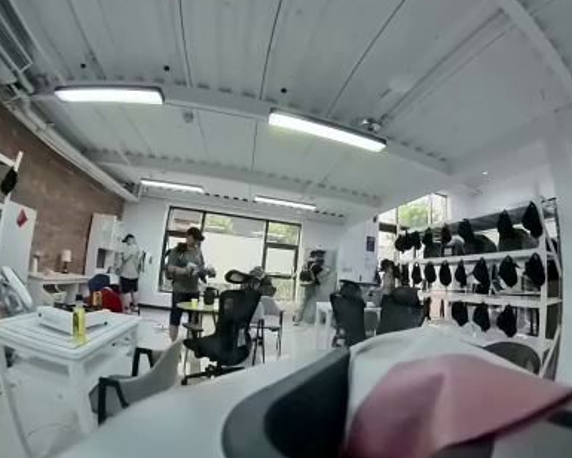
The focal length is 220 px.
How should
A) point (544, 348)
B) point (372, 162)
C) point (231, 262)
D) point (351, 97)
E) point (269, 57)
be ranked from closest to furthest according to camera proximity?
point (544, 348) → point (269, 57) → point (351, 97) → point (372, 162) → point (231, 262)

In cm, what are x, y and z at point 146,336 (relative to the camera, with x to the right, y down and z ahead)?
(-222.2, 159.2, 317.4)

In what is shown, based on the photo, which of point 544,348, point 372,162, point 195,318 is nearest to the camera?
point 544,348

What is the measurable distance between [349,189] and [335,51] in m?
2.962

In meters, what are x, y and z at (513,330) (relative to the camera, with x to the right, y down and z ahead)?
(1.767, 0.834, 1.105)

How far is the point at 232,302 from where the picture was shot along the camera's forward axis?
1.953 m

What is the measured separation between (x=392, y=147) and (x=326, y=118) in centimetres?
90.7

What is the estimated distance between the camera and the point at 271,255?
211.62 inches

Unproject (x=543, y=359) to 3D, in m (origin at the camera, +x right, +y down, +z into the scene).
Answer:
(1.803, 0.976, 0.798)

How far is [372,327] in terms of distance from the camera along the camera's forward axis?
2522mm

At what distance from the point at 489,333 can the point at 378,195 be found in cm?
338.2

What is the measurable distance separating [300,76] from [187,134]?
1925mm

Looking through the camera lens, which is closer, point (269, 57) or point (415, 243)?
point (269, 57)

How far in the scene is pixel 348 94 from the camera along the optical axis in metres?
1.969

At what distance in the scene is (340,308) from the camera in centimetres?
209.3

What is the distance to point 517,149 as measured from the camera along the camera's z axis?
156.8 cm

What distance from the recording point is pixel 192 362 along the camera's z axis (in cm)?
254.5

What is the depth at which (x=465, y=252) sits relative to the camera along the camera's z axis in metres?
1.900

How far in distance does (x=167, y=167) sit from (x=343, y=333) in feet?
12.913

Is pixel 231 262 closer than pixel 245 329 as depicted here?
No

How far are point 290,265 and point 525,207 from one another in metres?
4.714

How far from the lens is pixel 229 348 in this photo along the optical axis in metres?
1.899
